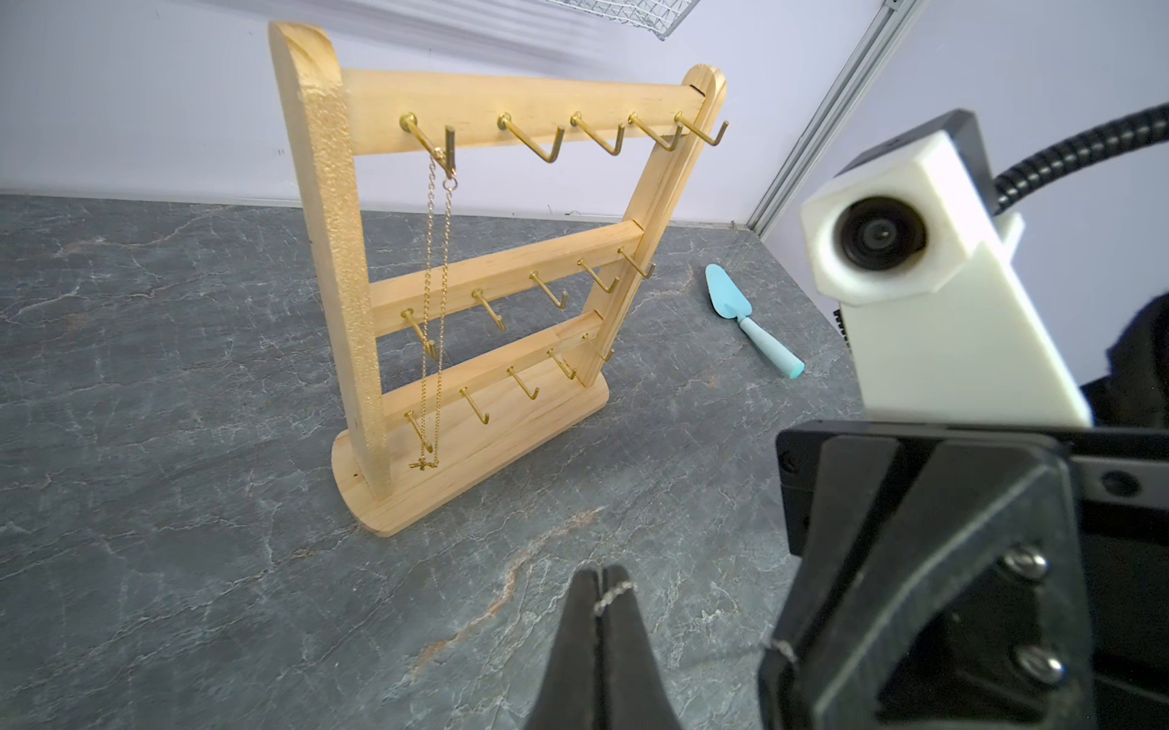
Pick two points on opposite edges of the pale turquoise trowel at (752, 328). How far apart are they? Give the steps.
Physical span ≈ 18.7 cm
Endpoints: (706, 274), (794, 378)
Span in pixels = √((794 − 706)² + (378 − 274)²) = 136 px
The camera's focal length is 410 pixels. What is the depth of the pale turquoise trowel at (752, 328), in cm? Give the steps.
Distance from the camera = focal length × physical span / span in pixels = 410 × 18.7 / 136 = 56.4 cm
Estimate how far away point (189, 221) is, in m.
0.41
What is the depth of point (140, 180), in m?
0.43
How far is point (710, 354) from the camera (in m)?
0.54
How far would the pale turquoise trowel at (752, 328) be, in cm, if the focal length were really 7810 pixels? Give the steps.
Distance from the camera = focal length × physical span / span in pixels = 7810 × 18.7 / 136 = 1073.9 cm
